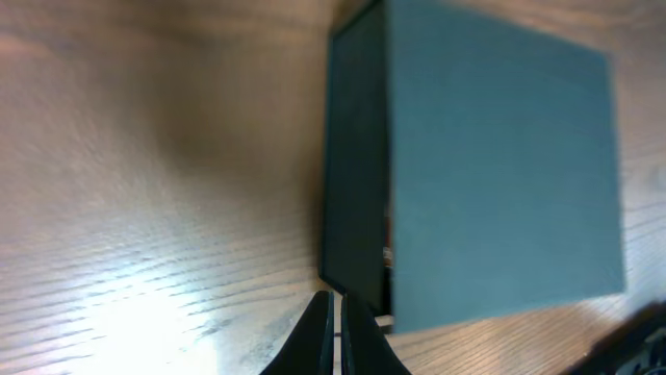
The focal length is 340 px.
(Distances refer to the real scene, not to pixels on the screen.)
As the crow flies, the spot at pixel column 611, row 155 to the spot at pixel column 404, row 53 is 189 mm.
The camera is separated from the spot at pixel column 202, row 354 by 223 mm.
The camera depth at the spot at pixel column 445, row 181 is 186 mm.
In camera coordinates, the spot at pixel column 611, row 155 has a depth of 248 mm.
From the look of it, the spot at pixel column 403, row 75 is 176 mm from the camera.
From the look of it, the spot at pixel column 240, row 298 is 232 mm from the camera.
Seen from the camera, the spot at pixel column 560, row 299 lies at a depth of 216 mm.
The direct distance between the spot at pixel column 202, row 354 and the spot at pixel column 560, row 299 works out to 237 mm.
